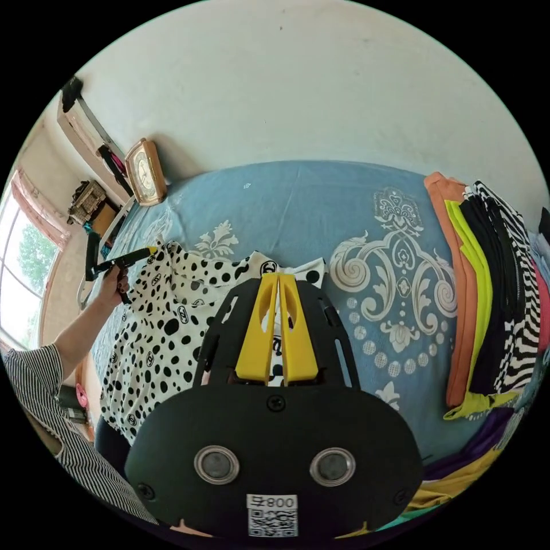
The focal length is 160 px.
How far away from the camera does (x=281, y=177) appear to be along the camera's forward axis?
349mm

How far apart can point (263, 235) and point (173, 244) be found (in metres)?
0.253

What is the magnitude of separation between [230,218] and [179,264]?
159mm

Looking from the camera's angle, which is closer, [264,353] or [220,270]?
[264,353]

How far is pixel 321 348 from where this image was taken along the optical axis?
6.8cm

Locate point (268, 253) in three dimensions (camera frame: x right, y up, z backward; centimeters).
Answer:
(-0.8, 4.6, -26.9)

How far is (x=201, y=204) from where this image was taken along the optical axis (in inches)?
16.51

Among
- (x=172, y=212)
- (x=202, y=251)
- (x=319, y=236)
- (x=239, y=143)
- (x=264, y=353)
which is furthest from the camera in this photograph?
(x=172, y=212)

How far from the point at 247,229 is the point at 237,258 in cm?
6.8

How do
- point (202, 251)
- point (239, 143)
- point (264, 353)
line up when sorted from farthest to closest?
1. point (239, 143)
2. point (202, 251)
3. point (264, 353)

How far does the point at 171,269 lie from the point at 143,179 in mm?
680

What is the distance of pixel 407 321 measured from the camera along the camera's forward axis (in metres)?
0.163

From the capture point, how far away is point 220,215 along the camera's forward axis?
0.361 metres

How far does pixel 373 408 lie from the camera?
1.56 inches

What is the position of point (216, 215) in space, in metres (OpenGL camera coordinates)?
(-0.140, 0.160, -0.365)

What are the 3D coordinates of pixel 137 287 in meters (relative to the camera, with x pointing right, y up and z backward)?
(-0.368, -0.018, -0.342)

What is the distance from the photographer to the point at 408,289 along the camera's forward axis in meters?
0.177

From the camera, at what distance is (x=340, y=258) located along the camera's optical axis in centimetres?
22.7

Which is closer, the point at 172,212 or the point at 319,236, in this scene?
the point at 319,236

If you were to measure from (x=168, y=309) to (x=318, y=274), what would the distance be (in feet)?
0.955

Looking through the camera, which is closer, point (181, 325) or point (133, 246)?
point (181, 325)

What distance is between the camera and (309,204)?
0.287 metres

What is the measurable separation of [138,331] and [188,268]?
20.6 cm
